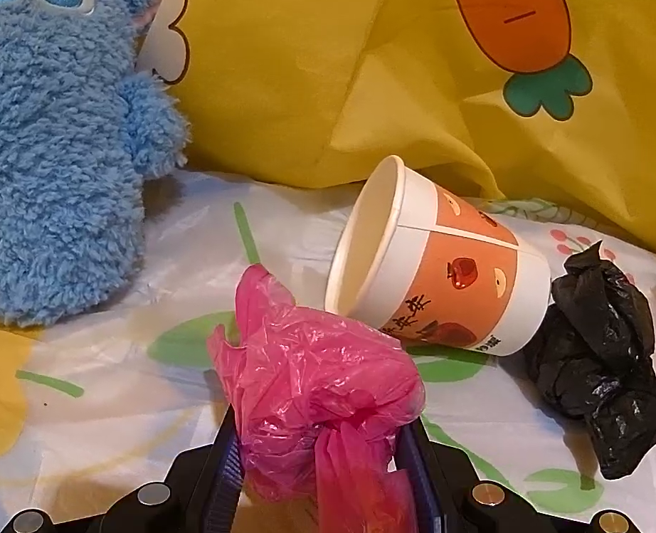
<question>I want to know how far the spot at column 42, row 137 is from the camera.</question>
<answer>12.9 cm</answer>
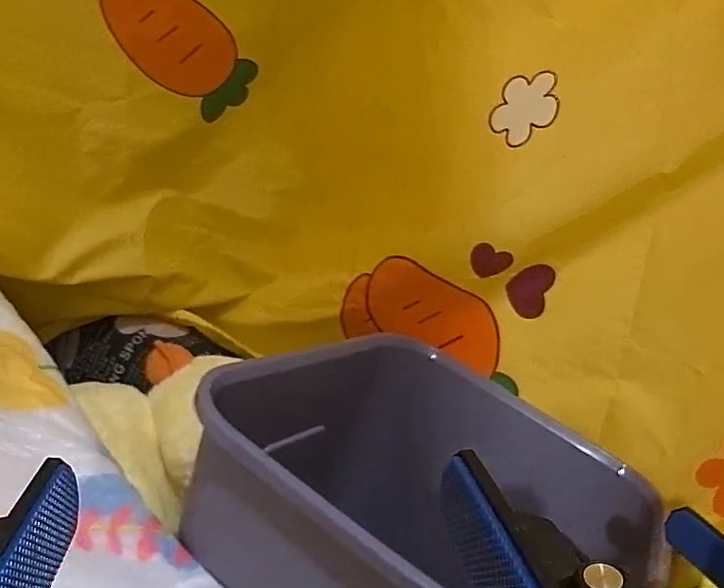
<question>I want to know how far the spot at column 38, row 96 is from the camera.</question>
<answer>36.6 cm</answer>
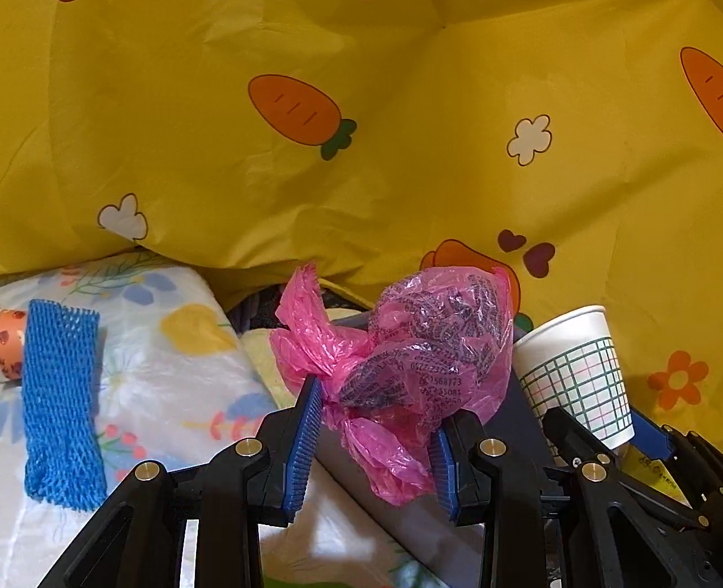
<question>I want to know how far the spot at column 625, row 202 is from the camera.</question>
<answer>29.7 cm</answer>
